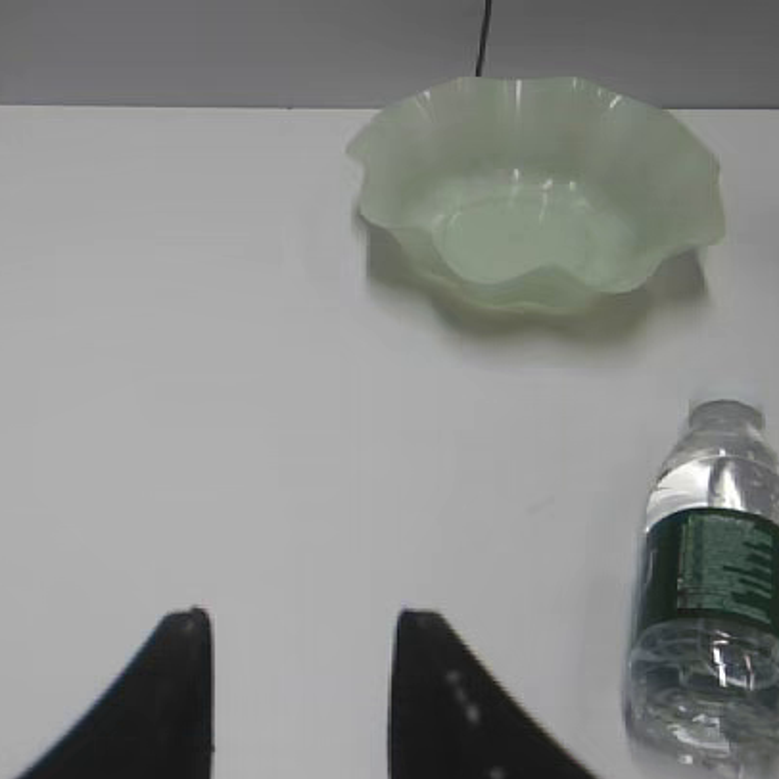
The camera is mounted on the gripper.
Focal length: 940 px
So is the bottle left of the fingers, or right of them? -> right
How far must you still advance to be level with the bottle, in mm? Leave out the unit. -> 206
